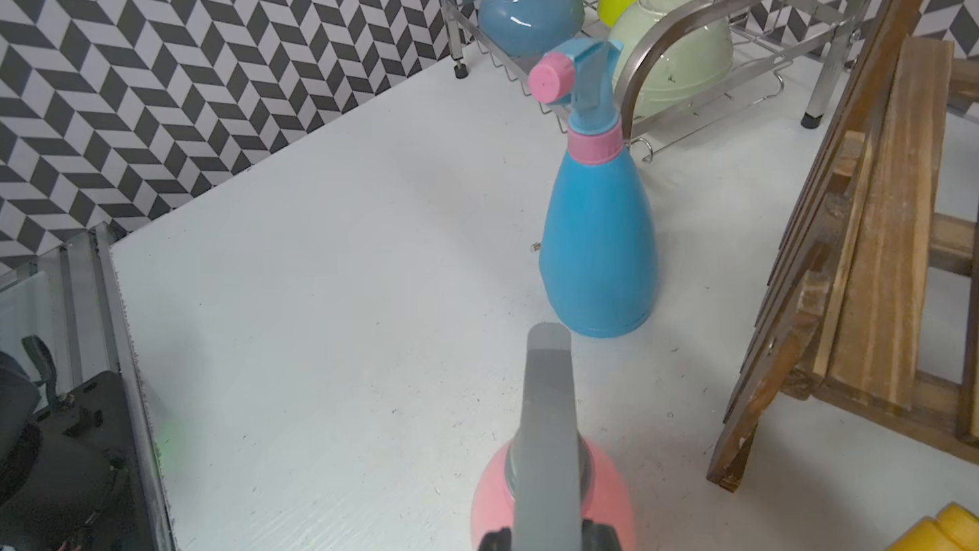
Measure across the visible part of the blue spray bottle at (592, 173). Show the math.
Physical size ≈ 18.1 cm
Opposite edges: (585, 38), (602, 337)
Size in pixels = √((602 − 585)² + (337 − 38)²) = 299 px
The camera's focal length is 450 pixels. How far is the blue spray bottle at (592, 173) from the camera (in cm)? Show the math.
Depth = focal length × physical size ÷ size in pixels = 450 × 18.1 ÷ 299 = 27.2 cm
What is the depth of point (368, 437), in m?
0.32
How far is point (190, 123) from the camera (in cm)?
49.3
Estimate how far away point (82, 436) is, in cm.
33.5
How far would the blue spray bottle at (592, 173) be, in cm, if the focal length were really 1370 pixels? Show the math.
Depth = focal length × physical size ÷ size in pixels = 1370 × 18.1 ÷ 299 = 82.9 cm
